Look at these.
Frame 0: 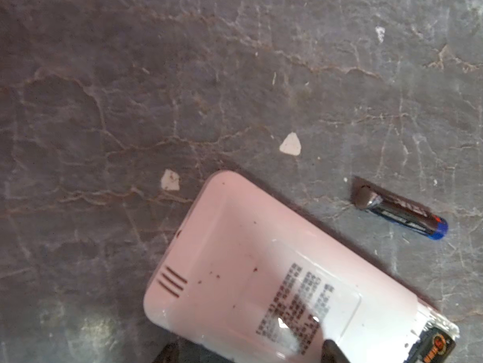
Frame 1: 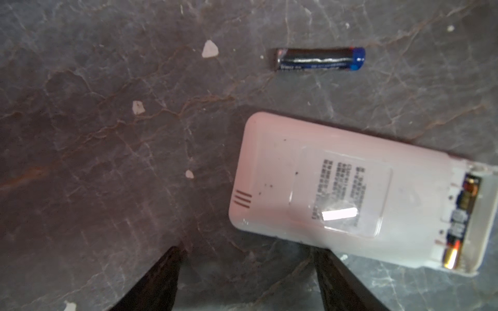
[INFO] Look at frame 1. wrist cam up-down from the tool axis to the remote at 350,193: up: 0.04 m
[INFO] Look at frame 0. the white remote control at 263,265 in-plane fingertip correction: right: 0.01 m, up: 0.03 m
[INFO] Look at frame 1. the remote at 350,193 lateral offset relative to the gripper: right: 0.05 m
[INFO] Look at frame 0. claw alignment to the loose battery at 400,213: right: 0.06 m, up: 0.03 m
